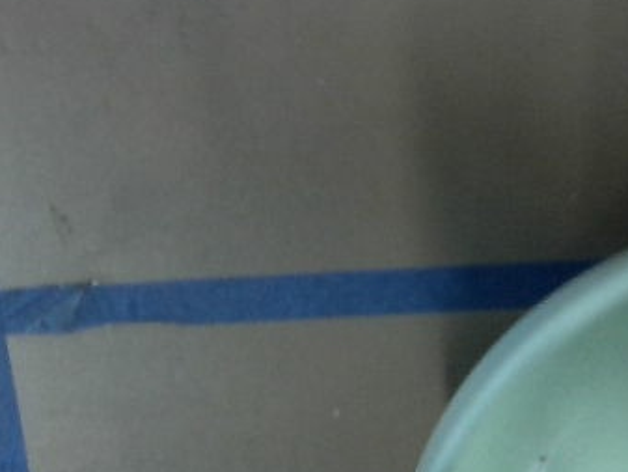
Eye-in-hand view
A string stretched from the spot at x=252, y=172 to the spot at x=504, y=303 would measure 0.06 meters.
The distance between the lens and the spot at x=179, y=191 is 0.17 meters.
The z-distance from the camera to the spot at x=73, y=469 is 0.19 meters.
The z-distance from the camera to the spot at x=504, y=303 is 0.18 meters.
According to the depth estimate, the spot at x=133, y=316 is 0.18 meters from the camera.
